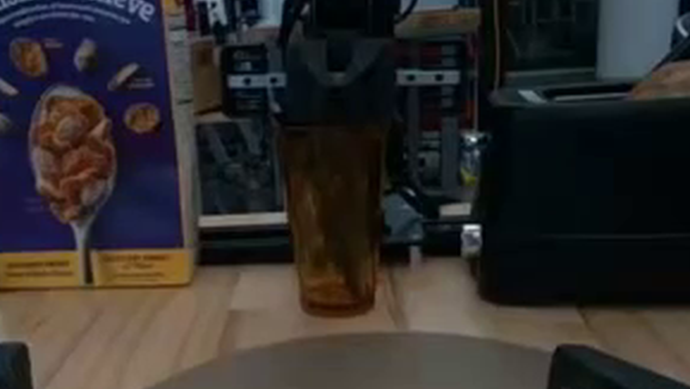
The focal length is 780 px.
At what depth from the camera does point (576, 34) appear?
18.380 ft

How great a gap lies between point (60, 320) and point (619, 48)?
5.517 meters

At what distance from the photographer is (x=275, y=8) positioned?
2.593 metres

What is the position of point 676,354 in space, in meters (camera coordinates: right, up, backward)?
(0.225, -0.111, -0.557)

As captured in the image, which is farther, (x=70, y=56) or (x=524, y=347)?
(x=70, y=56)

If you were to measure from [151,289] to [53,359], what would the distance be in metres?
0.152

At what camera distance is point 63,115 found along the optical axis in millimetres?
675

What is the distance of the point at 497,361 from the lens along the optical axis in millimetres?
548

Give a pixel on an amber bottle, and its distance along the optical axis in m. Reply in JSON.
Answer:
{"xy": [328, 208], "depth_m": 0.611}

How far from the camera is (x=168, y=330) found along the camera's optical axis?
0.614 metres

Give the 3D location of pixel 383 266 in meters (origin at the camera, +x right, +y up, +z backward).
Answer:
(0.034, -0.069, -0.747)

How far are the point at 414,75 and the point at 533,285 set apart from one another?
0.638 ft

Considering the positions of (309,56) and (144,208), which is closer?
(309,56)

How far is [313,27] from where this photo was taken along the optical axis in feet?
1.914

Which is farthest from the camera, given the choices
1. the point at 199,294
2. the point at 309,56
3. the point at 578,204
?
the point at 199,294

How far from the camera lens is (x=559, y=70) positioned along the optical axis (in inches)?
221.41

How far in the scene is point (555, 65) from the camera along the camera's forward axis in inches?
221.33

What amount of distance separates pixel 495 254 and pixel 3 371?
573 millimetres
